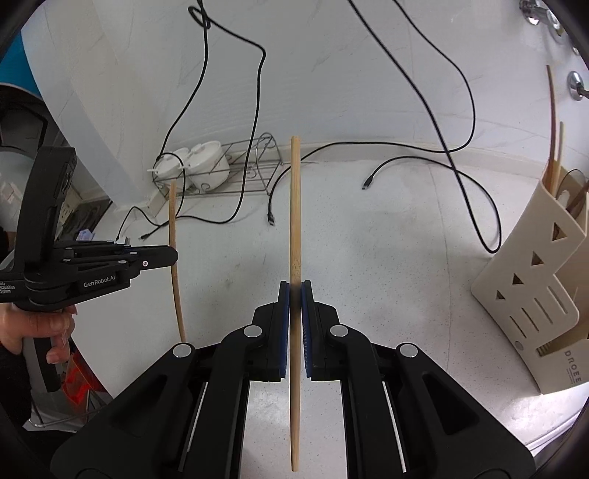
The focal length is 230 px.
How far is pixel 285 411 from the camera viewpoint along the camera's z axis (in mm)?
187

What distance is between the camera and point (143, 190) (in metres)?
0.46

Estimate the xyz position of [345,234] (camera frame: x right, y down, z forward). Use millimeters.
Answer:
(75, 3, 314)

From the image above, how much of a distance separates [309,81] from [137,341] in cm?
52.6

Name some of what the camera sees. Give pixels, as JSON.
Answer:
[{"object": "holder", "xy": [530, 280]}]

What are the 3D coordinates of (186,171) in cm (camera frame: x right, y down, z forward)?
(-21.2, -12.3, 40.6)

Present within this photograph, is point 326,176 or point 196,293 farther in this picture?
point 326,176

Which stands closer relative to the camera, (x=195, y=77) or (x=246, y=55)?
(x=246, y=55)

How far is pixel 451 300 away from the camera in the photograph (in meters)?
0.21

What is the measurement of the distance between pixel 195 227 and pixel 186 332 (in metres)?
0.21

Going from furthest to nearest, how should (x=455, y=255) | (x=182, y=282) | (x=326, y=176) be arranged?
(x=326, y=176)
(x=182, y=282)
(x=455, y=255)

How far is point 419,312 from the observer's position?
8.52 inches

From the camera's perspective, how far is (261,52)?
286 mm

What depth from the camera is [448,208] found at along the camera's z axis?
287mm

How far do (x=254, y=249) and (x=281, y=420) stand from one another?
24.3 cm

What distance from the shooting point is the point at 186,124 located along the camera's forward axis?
1.469 feet

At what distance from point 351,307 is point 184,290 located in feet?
0.83

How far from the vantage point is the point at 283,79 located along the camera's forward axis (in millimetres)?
323
